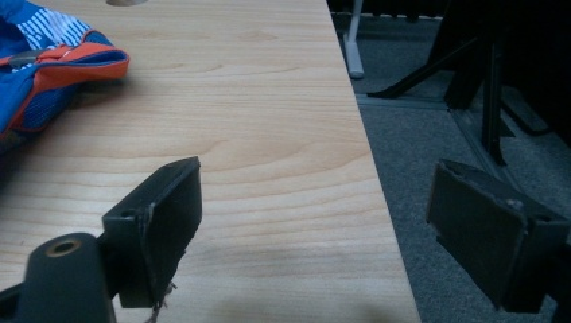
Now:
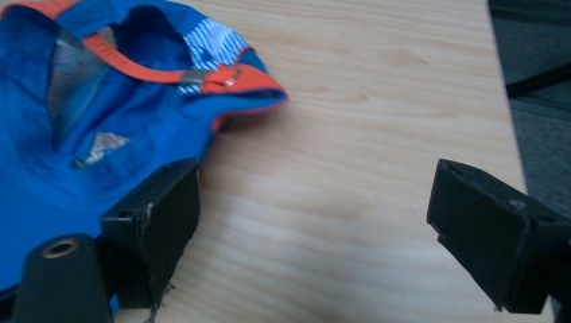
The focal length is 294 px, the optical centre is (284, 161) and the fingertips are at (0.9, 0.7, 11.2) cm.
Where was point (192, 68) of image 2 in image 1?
[27, 51]
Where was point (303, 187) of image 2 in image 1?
[157, 138]
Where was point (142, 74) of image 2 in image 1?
out of view
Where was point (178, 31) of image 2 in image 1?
[11, 22]
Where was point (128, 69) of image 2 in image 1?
out of view
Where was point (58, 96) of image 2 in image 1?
out of view
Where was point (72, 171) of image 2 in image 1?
out of view
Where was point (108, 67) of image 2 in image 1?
out of view
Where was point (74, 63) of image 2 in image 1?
out of view
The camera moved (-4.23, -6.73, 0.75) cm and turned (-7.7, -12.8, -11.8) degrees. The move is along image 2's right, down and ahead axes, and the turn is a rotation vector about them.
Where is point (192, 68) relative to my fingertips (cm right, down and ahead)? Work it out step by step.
In image 1: (27, 51)
Lens distortion: small
With the camera's turn undone = (27, 51) rotated by (7.7, 12.8, 11.8) degrees = (141, -18)
Shift in y = -18 - 68 = -86 px
Pixels from centre = -18 - 161 = -179 px
Depth = (focal length * move down - pixels from centre * move ahead) / shift = (294 * (-6.73) - (-179) * 0.75) / (-86) = (-1978.62 - (-134.25)) / (-86) = -1844.37 / (-86) = 21.4 cm
Right of the camera = (x - centre x) * depth / focal length = (192 - 284) * 21.4 / 294 = -6.7 cm
Down from the camera = (y - centre y) * depth / focal length = (68 - 161) * 21.4 / 294 = -6.8 cm
Offset = (right, down, depth) - fingertips = (-6.7, -6.8, 21.4) - (0.9, 0.7, 11.2) = (-7.6, -7.5, 10.2) cm
Between the fingers? no
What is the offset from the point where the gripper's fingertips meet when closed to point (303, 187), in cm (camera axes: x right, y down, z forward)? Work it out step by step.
In image 1: (157, 138)
Lens distortion: small
With the camera's turn undone = (157, 138) rotated by (7.7, 12.8, 11.8) degrees = (238, 82)
Shift in y = 82 - 187 = -105 px
Pixels from centre = 82 - 161 = -79 px
Depth = (focal length * move down - pixels from centre * move ahead) / shift = (294 * (-6.73) - (-79) * 0.75) / (-105) = (-1978.62 - (-59.25)) / (-105) = -1919.37 / (-105) = 18.3 cm
Right of the camera = (x - centre x) * depth / focal length = (303 - 284) * 18.3 / 294 = 1.2 cm
Down from the camera = (y - centre y) * depth / focal length = (187 - 161) * 18.3 / 294 = 1.6 cm
Offset = (right, down, depth) - fingertips = (1.2, 1.6, 18.3) - (0.9, 0.7, 11.2) = (0.3, 0.9, 7.1) cm
Between the fingers? no
